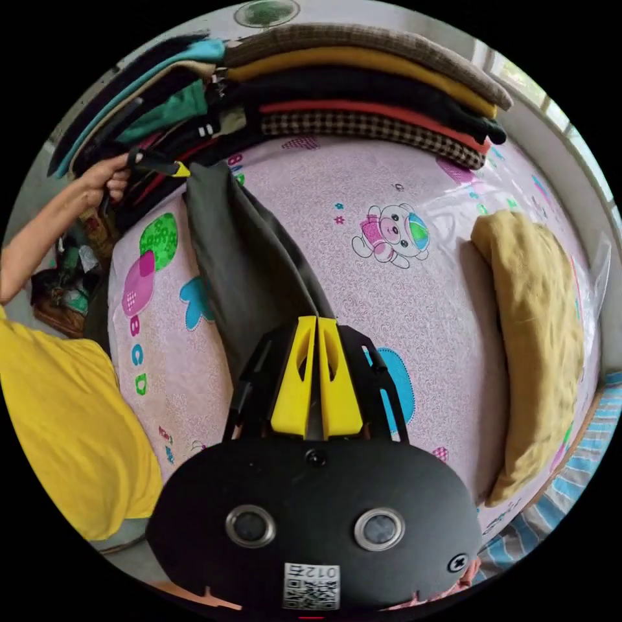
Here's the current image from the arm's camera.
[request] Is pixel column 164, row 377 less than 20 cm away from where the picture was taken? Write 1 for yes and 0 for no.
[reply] 0
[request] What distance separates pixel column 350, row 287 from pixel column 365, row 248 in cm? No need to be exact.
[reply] approximately 8 cm
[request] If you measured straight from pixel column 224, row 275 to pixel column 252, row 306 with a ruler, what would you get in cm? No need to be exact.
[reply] approximately 8 cm
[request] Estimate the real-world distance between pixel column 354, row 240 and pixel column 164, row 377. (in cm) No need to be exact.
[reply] approximately 47 cm
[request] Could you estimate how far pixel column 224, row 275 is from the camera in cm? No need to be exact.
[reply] approximately 30 cm
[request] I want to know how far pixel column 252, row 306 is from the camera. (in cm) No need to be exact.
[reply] approximately 30 cm
